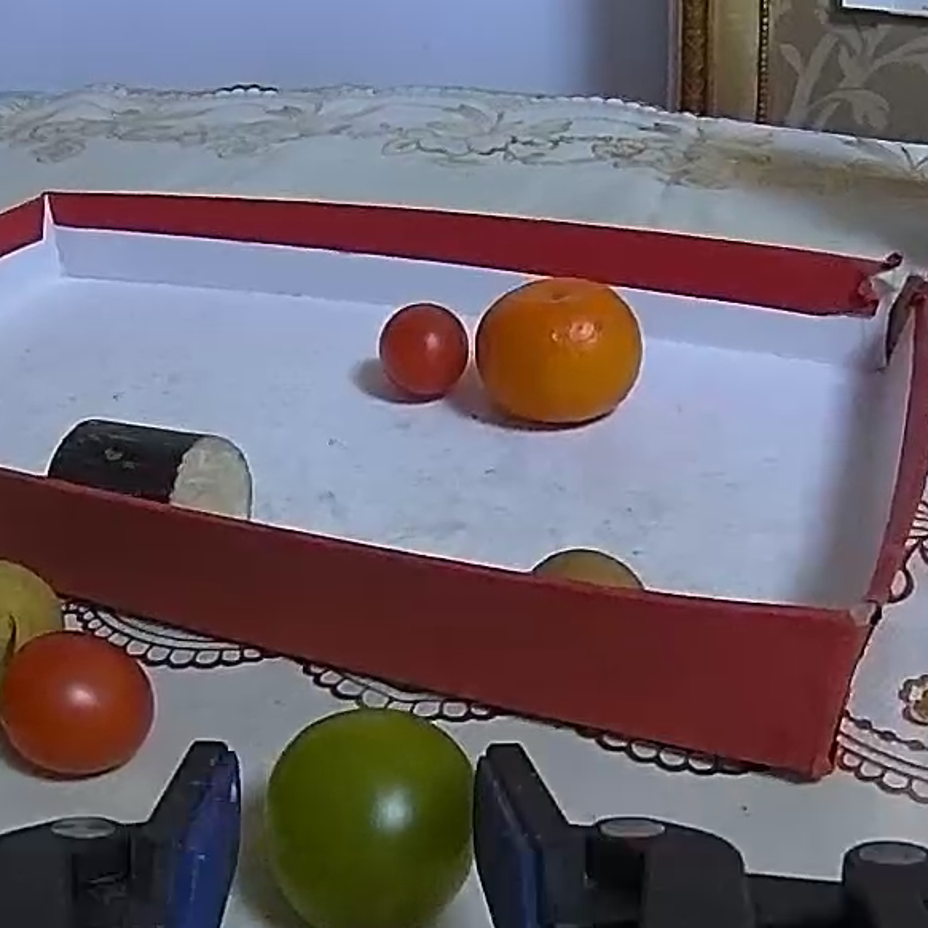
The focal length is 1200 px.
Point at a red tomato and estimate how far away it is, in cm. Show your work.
Pixel: (70, 708)
Opposite edges: (0, 679), (147, 733)
Apparent size = √((147 − 0)² + (733 − 679)²) = 157 px
Actual size ≈ 2.8 cm
Depth = focal length × actual size ÷ apparent size = 1200 × 2.8 ÷ 157 = 21.4 cm
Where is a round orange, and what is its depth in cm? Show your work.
Pixel: (558, 349)
Opposite edges: (474, 352), (641, 352)
Apparent size = 641 − 474 = 167 px
Actual size ≈ 4.5 cm
Depth = focal length × actual size ÷ apparent size = 1200 × 4.5 ÷ 167 = 32.3 cm
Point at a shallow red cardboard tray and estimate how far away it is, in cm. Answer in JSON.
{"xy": [745, 680], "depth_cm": 19.1}
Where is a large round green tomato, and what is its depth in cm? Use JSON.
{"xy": [372, 794], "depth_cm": 14.4}
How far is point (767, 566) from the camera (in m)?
0.255
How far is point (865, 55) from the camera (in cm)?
85.9
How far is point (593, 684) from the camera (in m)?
0.205
